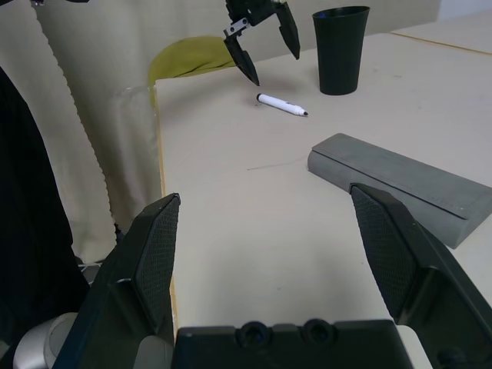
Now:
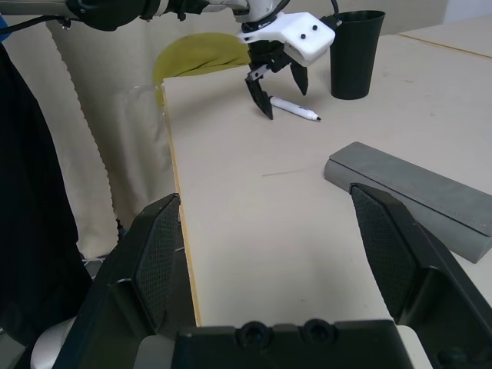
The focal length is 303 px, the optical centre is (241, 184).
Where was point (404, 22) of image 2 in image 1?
[398, 23]
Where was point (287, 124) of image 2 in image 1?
[274, 119]
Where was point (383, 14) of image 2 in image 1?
[367, 8]
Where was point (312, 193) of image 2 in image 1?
[295, 184]
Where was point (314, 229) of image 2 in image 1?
[294, 219]
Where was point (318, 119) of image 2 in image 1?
[305, 114]
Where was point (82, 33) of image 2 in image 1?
[78, 36]
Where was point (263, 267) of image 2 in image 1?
[241, 257]
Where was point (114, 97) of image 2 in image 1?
[111, 101]
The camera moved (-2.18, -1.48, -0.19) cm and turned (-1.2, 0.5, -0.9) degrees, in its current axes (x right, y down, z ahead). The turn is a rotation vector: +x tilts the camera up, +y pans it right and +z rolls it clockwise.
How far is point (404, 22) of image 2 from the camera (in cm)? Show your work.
Match in image 1: (398, 23)
Lens distortion: small
With the camera's turn undone = (398, 23) rotated by (1.2, -0.5, 0.9) degrees = (399, 18)
Disparity in x = 399 - 404 = -5 px, too small to triangulate
Estimated depth ~ 120.9 cm
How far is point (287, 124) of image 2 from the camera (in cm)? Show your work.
Match in image 1: (274, 119)
Lens distortion: small
With the camera's turn undone = (274, 119) rotated by (1.2, -0.5, 0.9) degrees = (273, 113)
Disparity in x = 273 - 287 = -14 px
Pixels from centre = 273 - 241 = 32 px
Depth = (focal length * move right - pixels from centre * move ahead) / disparity = (303 * (-2.18) - 32 * (-0.19)) / (-14) = (-660.54 - (-6.08)) / (-14) = -654.46 / (-14) = 46.7 cm
